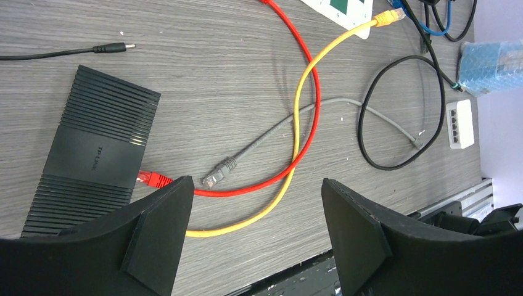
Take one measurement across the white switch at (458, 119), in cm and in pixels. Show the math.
True span: about 10.5 cm
Endpoints: (457, 101), (462, 148)
Span in pixels = sqrt((462 - 457)^2 + (148 - 101)^2) = 47 px
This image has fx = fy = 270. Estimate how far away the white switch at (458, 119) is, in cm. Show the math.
Depth = focal length * true span / span in pixels = 270 * 10.5 / 47 = 60.3 cm
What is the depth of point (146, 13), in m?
0.260
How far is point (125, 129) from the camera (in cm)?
22.6
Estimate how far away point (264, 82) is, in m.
0.333
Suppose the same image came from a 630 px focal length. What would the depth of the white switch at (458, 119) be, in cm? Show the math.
Depth = focal length * true span / span in pixels = 630 * 10.5 / 47 = 140.7 cm
